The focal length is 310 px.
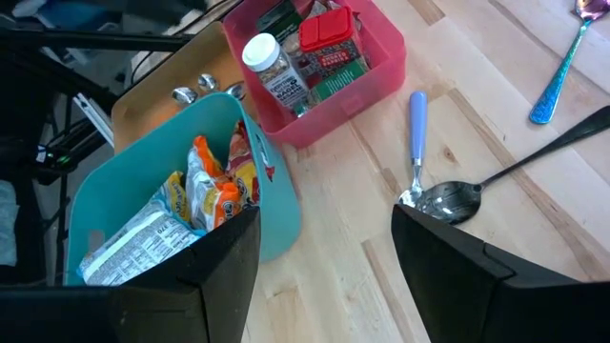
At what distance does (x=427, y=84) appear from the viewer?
37.3cm

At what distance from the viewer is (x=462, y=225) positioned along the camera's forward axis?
307 millimetres

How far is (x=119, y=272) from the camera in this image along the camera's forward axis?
33.7 cm

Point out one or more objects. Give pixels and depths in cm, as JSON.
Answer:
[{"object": "pink bin", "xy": [382, 70], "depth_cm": 34.6}, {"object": "red box", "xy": [328, 43], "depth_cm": 35.8}, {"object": "white-capped bottle", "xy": [272, 66], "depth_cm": 36.3}]

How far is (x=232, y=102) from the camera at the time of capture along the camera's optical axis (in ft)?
1.14

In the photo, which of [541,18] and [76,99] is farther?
[76,99]

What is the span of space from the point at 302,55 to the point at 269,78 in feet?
0.17

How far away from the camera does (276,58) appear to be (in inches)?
14.23

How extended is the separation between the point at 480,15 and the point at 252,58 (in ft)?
0.91

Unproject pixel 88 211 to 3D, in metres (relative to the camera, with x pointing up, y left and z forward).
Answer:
(-0.054, 0.288, 0.413)

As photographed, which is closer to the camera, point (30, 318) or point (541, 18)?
point (30, 318)

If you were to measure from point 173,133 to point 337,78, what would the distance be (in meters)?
0.22

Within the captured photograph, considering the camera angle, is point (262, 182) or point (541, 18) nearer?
point (262, 182)

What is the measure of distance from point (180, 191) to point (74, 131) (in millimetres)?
428

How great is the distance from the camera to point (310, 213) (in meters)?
0.39

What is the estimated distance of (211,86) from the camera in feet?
1.74

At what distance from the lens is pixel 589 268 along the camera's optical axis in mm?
256

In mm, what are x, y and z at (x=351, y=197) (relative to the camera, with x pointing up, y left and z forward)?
(-32, -57, 369)
